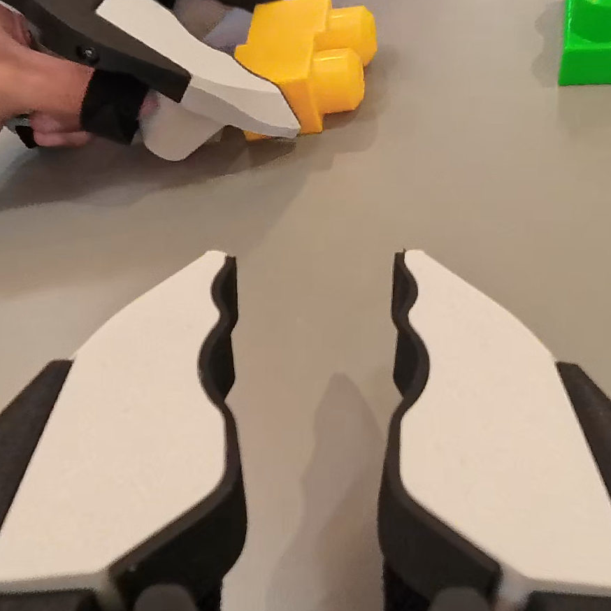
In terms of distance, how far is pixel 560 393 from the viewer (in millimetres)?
86

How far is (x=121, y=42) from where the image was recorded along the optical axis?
0.208m

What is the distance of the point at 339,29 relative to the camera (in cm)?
25.7

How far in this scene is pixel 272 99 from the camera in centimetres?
24.1

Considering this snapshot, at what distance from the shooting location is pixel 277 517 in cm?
17.9

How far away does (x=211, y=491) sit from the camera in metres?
0.072

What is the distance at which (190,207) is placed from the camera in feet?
0.859

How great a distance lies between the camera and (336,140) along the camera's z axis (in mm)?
262
